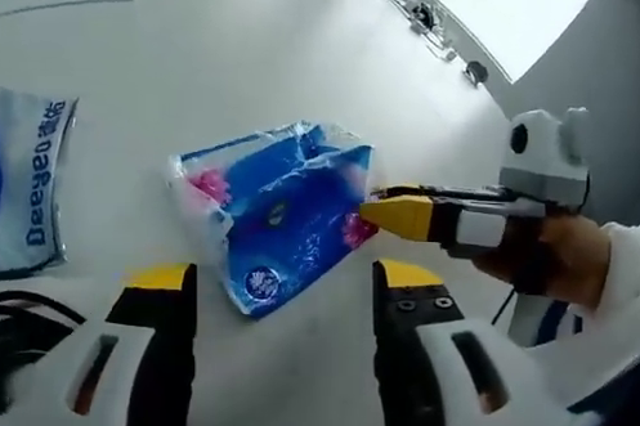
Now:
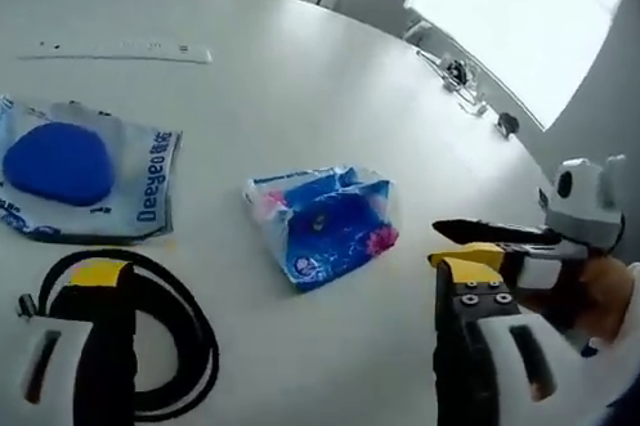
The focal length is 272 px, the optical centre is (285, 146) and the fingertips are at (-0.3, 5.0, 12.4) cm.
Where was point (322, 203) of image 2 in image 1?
[279, 190]
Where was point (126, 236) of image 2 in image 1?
[21, 268]
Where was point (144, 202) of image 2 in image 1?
[32, 216]
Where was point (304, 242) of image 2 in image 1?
[257, 247]
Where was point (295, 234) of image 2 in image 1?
[242, 241]
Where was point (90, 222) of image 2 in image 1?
out of view
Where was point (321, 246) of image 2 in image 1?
[281, 247]
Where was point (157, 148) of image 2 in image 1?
[46, 128]
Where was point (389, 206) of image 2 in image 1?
[370, 177]
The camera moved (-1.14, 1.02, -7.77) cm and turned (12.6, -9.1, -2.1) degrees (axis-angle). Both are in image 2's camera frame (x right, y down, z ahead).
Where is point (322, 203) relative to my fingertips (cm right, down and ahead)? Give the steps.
Same point in image 1: (279, 190)
Lens distortion: small
With the camera's turn undone = (279, 190) rotated by (-12.6, 9.1, 2.1) degrees = (321, 256)
Parallax in y = 256 - 203 = 53 px
Pixels from centre = 256 - 146 = 110 px
Depth = (focal length · move down - pixels from centre · move ahead) / parallax = (272 · 1.02 - 110 · (-7.77)) / 53 = (277.44 - (-854.7)) / 53 = 1132.14 / 53 = 21.4 cm
Right of the camera ≈ 3.0 cm
Down from the camera ≈ 4.6 cm
Offset = (right, down, depth) - fingertips = (3.0, 4.6, 21.4) - (-0.3, 5.0, 12.4) = (3.3, -0.4, 9.0) cm
If I closed now, would that point be between the fingertips? no
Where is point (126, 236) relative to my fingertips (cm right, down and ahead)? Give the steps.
Same point in image 1: (21, 268)
Lens distortion: too large to triangulate
Depth ≈ 15.6 cm
Right of the camera ≈ -10.9 cm
Down from the camera ≈ 6.1 cm
Offset = (right, down, depth) - fingertips = (-10.9, 6.1, 15.6) - (-0.3, 5.0, 12.4) = (-10.6, 1.1, 3.2) cm
If I closed now, would that point be between the fingertips? no
